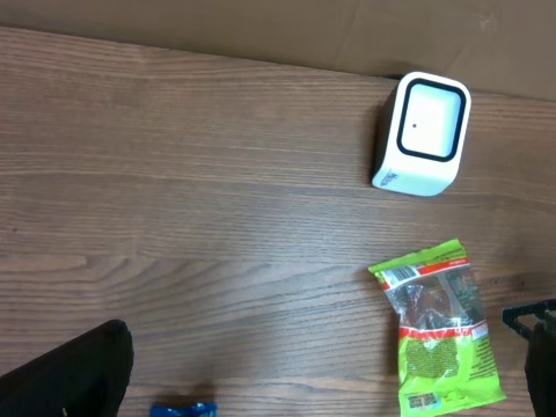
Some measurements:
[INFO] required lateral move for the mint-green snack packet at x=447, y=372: right
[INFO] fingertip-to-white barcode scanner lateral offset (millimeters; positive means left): -111
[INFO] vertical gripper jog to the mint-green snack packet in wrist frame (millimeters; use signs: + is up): -248
